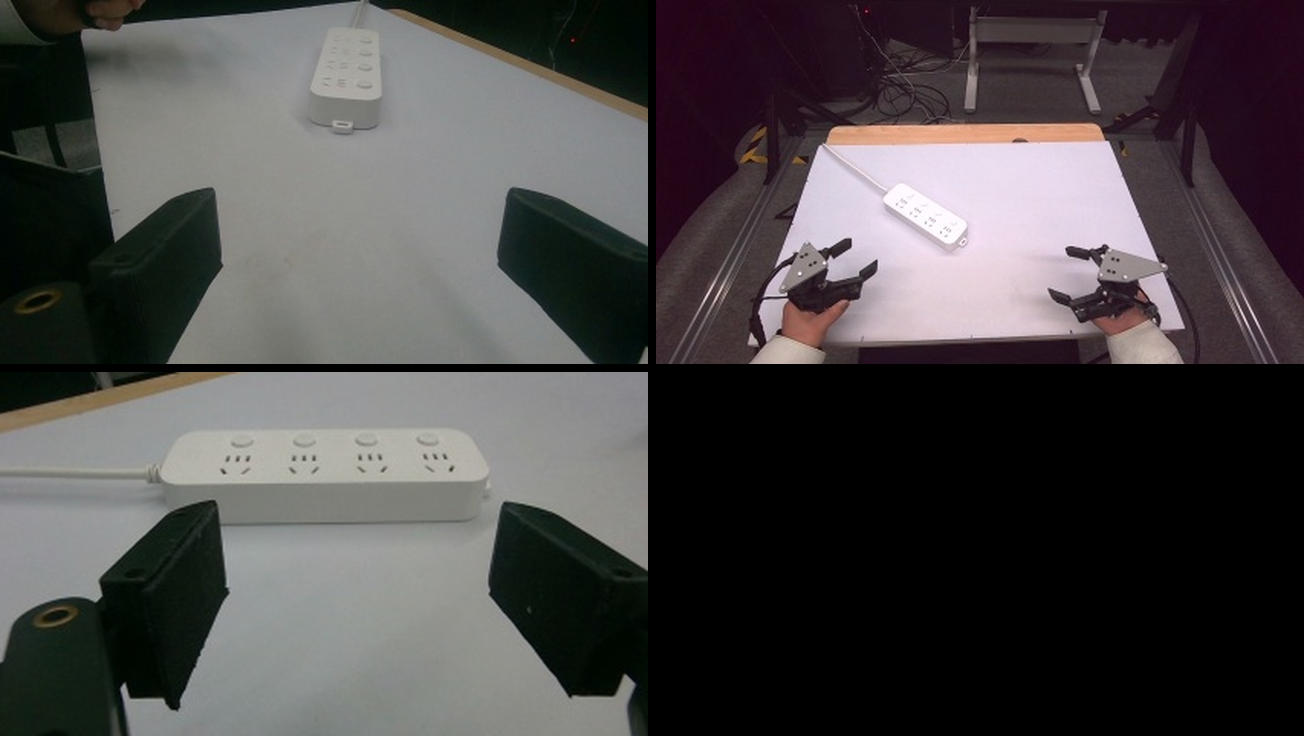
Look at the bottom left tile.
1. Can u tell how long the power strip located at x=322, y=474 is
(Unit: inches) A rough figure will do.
approximately 8 in
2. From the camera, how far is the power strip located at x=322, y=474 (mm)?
approximately 247 mm
